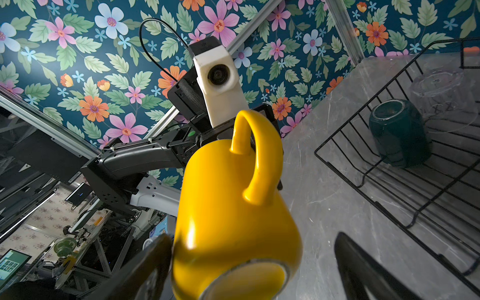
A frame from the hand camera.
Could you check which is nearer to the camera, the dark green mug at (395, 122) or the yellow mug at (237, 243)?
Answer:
yellow mug
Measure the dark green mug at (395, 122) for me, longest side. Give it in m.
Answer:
0.127
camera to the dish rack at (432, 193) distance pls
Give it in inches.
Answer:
11.7
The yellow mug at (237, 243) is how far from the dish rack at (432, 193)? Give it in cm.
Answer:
39.9
